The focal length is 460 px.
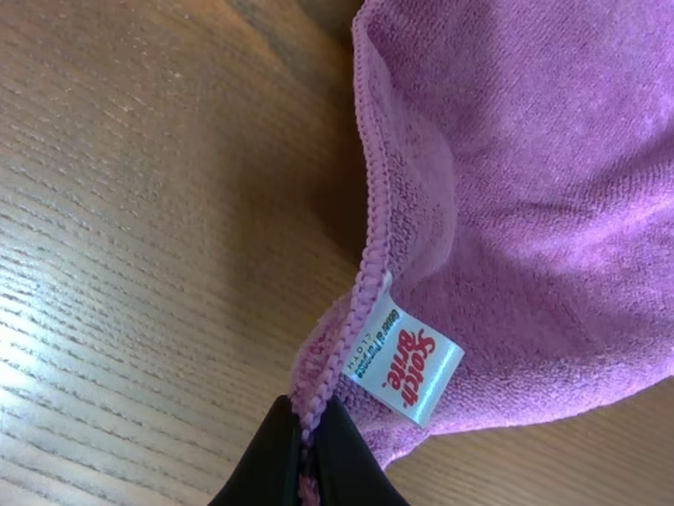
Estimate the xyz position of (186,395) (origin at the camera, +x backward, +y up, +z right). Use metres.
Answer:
(-0.165, -0.053, -0.056)

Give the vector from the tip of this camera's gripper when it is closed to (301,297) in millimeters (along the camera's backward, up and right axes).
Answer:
(-81, 17, -5)

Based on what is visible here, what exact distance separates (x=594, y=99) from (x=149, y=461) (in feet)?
0.744

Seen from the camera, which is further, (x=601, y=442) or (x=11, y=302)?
(x=601, y=442)

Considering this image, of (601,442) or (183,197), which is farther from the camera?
(601,442)

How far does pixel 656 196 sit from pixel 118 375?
22.8 cm

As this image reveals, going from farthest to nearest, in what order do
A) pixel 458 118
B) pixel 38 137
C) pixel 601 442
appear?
pixel 601 442 > pixel 458 118 > pixel 38 137

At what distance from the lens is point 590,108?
7.67 inches

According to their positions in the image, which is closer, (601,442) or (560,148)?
(560,148)

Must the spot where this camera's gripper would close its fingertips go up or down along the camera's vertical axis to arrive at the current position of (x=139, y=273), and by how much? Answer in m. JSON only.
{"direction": "up", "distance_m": 0.027}

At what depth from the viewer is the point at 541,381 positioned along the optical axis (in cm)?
18.1

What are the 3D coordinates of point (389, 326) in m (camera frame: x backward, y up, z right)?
(-0.147, -0.024, 0.016)

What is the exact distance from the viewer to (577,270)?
20.2 centimetres

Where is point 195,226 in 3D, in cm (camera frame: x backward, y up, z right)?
(-15.8, 0.9, -5.0)

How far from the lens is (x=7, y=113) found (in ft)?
0.437

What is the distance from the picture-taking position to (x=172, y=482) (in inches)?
6.61

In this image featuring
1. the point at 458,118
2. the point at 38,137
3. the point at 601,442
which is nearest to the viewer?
the point at 38,137

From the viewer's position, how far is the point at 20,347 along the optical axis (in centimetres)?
14.3

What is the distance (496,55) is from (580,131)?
50 millimetres

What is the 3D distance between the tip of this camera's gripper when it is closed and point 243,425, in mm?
91

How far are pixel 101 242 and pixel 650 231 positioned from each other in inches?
8.97

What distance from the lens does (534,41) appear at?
7.17 inches

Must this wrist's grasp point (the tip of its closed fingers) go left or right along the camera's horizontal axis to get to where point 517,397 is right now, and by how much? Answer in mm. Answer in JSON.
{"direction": "right", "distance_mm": 77}

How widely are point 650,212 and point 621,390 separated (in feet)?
0.254

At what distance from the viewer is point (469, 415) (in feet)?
0.577

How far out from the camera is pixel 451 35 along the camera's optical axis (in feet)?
0.562

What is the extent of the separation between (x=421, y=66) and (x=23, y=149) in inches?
5.50
